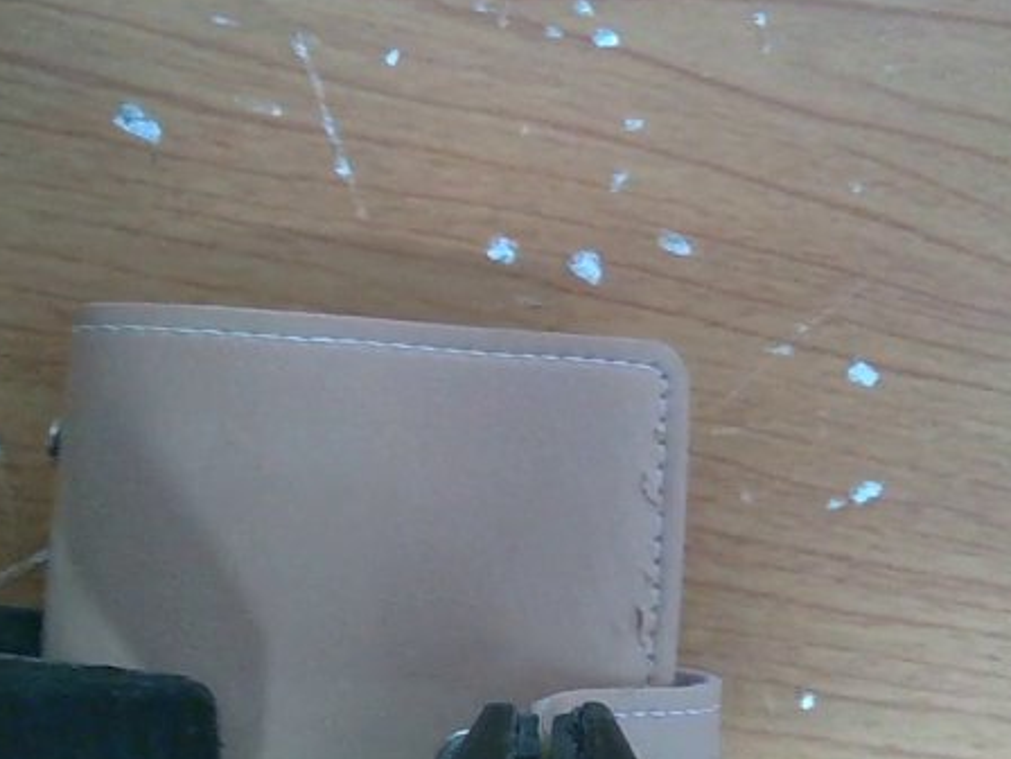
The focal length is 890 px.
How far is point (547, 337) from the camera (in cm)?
10.7
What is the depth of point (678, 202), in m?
0.130
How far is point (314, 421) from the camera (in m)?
0.101
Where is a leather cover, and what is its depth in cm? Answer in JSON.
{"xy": [377, 529], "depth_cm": 10.2}
